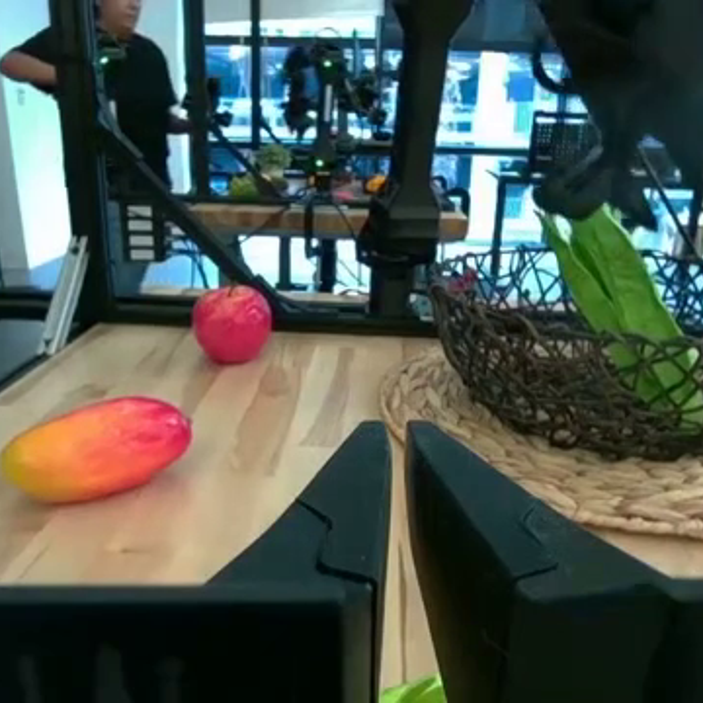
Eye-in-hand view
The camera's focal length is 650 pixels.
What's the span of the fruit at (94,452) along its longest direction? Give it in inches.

4.4

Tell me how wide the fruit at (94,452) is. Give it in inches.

2.2

